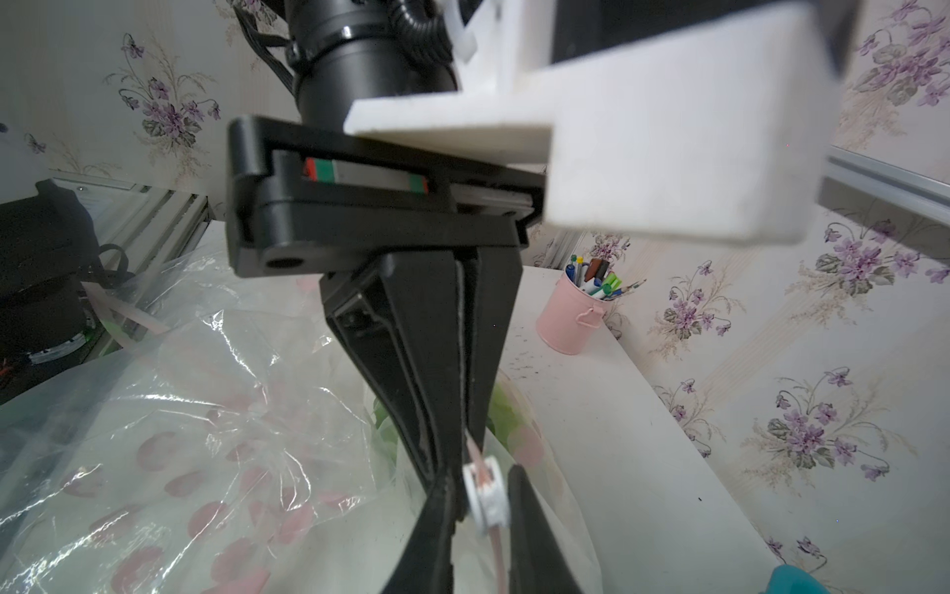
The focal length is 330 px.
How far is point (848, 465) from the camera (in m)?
0.401
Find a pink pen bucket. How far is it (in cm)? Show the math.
Pixel: (569, 320)
Endpoints: (547, 344), (585, 293)
Apparent size = √((585 - 547)² + (344 - 293)²) = 64 px
Physical size ≈ 11.0 cm
Depth = focal length · physical size / apparent size = 330 · 11.0 / 64 = 56.7 cm
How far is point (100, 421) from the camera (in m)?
0.282
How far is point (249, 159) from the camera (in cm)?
7.5
